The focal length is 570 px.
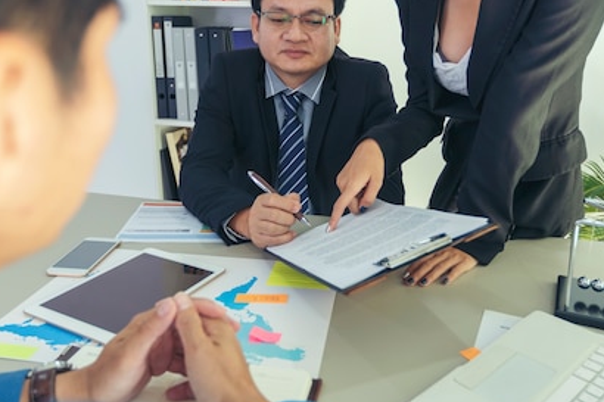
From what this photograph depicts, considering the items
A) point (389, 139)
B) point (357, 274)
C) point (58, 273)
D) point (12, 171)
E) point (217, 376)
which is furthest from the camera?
point (389, 139)

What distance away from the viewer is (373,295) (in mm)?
950

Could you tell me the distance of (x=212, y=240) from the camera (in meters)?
1.16

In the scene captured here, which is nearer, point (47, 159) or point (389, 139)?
point (47, 159)

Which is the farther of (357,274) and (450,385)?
(357,274)

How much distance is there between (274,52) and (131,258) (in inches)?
28.1

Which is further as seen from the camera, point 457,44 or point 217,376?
point 457,44

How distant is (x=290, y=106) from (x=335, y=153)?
7.2 inches

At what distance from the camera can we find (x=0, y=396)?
0.65 m

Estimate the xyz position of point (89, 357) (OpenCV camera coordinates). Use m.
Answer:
(-0.29, 0.21, 0.78)

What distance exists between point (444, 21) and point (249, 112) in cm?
58

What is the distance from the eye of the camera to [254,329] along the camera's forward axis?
2.79 ft

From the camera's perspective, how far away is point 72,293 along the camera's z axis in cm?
94

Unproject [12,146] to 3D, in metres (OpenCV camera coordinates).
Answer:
(-0.14, -0.03, 0.27)

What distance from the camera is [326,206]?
5.26 ft

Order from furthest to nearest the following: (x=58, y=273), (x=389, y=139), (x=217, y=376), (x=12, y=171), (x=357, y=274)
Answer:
1. (x=389, y=139)
2. (x=58, y=273)
3. (x=357, y=274)
4. (x=217, y=376)
5. (x=12, y=171)

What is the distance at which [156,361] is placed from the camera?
687 mm

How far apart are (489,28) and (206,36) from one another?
5.11 feet

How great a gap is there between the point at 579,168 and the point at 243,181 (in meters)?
0.87

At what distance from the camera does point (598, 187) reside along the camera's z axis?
86.8 inches

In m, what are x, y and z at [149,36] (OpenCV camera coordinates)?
(-0.65, -0.71, 2.40)

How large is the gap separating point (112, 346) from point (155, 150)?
2.01 metres

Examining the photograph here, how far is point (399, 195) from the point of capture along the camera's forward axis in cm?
166
